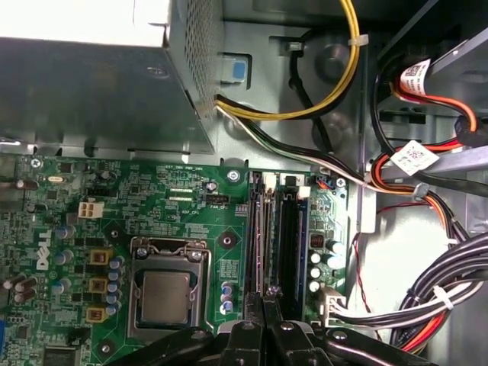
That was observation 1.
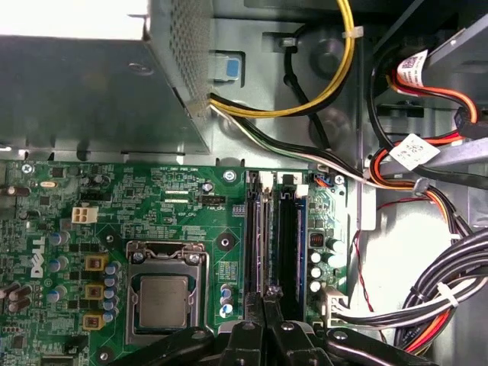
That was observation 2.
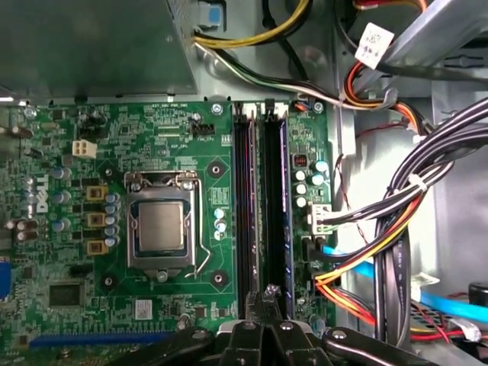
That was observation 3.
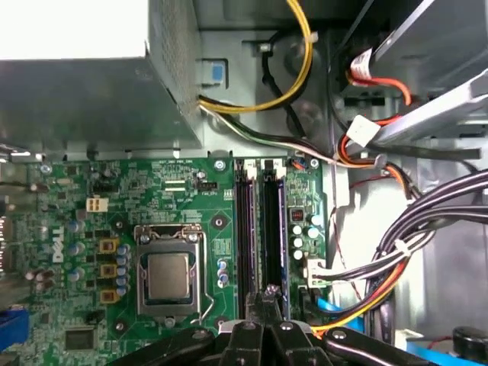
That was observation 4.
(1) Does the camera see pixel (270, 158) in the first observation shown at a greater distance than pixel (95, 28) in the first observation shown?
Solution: yep
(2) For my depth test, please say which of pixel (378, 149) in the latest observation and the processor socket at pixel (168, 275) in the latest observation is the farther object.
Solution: the processor socket at pixel (168, 275) in the latest observation
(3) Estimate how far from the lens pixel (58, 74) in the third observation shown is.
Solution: about 186 mm
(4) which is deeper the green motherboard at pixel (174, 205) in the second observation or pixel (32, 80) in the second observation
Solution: the green motherboard at pixel (174, 205) in the second observation
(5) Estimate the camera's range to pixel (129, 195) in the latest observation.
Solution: about 229 mm
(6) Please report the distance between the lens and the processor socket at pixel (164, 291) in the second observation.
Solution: about 190 mm
